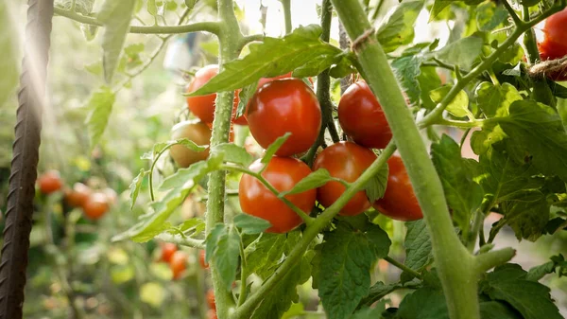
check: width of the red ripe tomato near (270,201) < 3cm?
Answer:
No.
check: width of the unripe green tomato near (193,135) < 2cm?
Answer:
No.
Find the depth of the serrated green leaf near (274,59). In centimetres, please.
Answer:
About 55.1cm.
